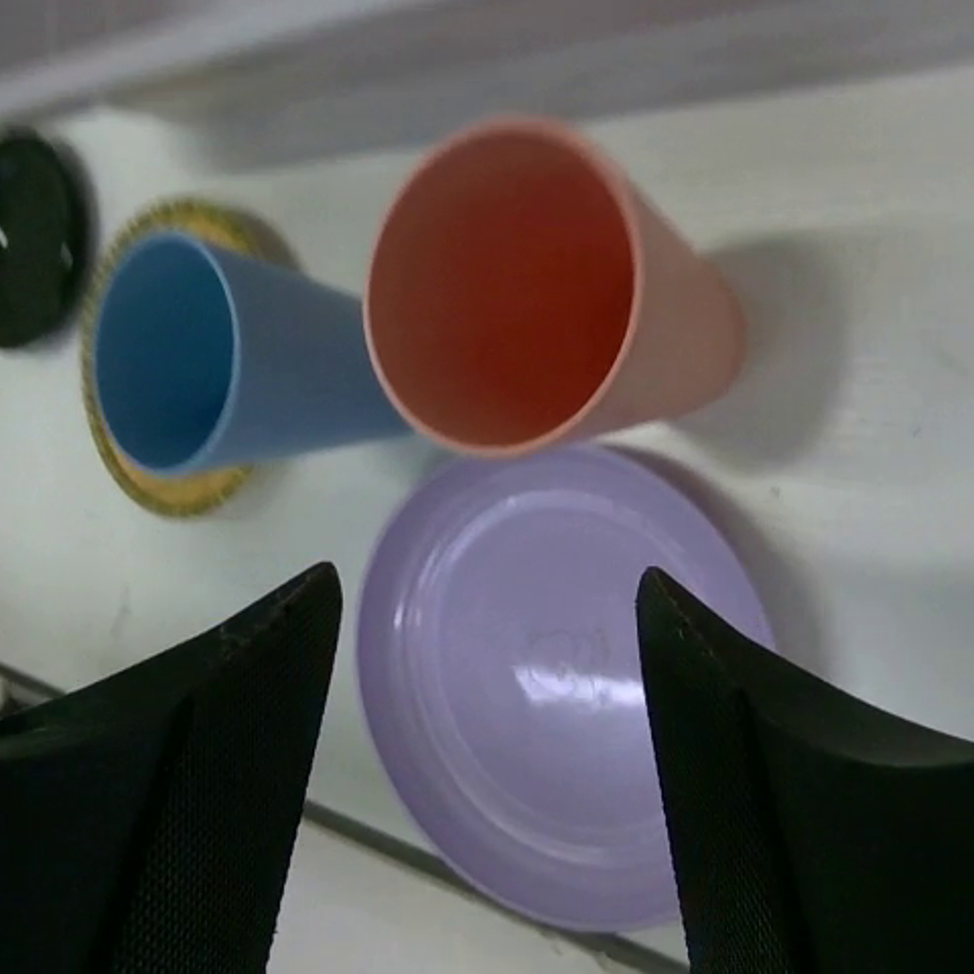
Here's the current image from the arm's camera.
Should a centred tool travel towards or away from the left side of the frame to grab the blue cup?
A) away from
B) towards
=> B
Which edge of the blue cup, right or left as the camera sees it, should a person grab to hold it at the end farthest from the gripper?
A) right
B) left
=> B
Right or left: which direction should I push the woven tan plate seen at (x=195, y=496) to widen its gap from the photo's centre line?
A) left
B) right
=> A
